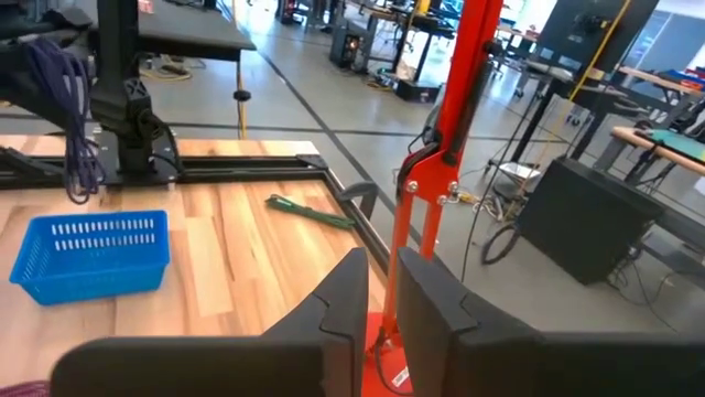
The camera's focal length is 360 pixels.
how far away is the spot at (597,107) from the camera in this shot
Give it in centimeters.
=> Estimated at 249.5 centimeters.
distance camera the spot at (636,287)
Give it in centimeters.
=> It's about 229.9 centimeters away.
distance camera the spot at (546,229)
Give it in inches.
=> I'd estimate 93.4 inches.
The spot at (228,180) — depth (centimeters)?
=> Close to 71.6 centimeters.
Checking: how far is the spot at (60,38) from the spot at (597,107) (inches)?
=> It comes to 117.9 inches.
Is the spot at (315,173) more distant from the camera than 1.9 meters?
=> no
